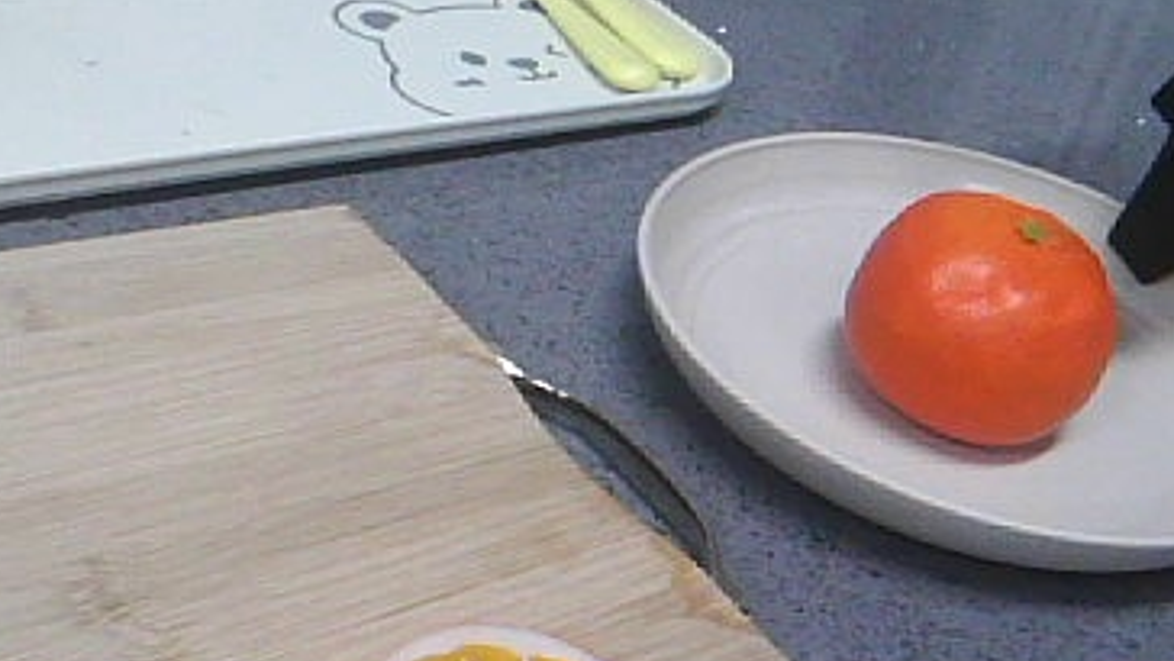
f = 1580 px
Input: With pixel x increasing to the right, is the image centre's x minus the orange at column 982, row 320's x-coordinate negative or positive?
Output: negative
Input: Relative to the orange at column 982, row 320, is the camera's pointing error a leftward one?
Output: yes
